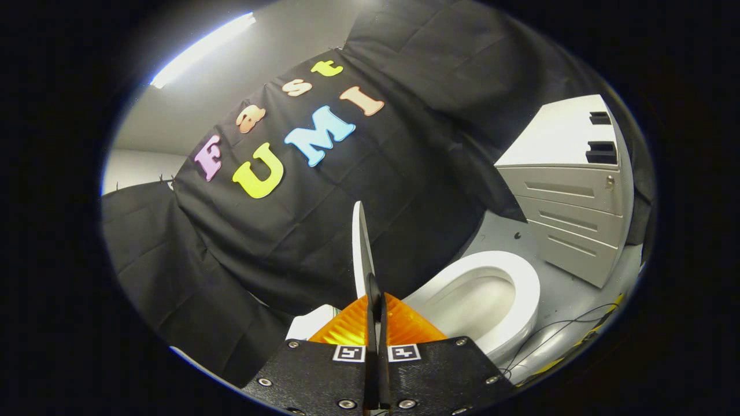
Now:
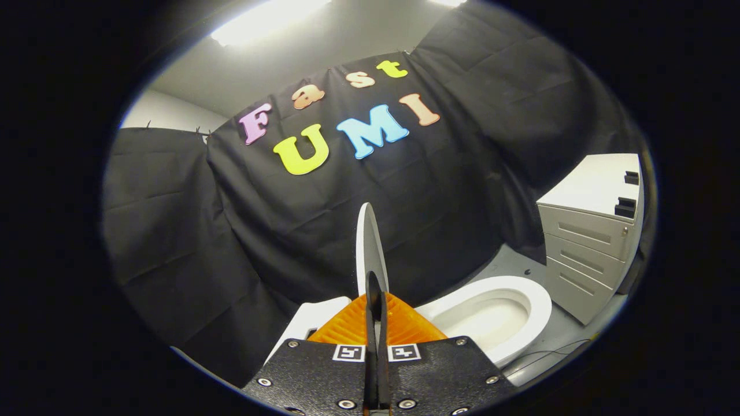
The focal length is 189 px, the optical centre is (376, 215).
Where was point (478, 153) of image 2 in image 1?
[431, 130]
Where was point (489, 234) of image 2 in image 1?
[468, 204]
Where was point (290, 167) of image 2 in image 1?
[252, 192]
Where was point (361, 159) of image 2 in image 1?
[315, 165]
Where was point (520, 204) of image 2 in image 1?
[489, 168]
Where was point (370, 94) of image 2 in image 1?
[310, 99]
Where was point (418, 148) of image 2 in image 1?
[369, 140]
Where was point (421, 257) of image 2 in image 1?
[404, 246]
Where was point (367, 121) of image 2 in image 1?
[312, 127]
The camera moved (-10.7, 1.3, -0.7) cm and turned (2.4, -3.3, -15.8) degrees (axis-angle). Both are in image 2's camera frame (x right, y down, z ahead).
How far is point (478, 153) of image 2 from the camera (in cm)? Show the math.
In image 1: (431, 130)
Lens distortion: too large to triangulate
Depth by eye ≈ 102.5 cm
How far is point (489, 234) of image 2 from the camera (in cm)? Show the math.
In image 1: (468, 204)
Lens distortion: too large to triangulate
Depth by eye ≈ 109.2 cm
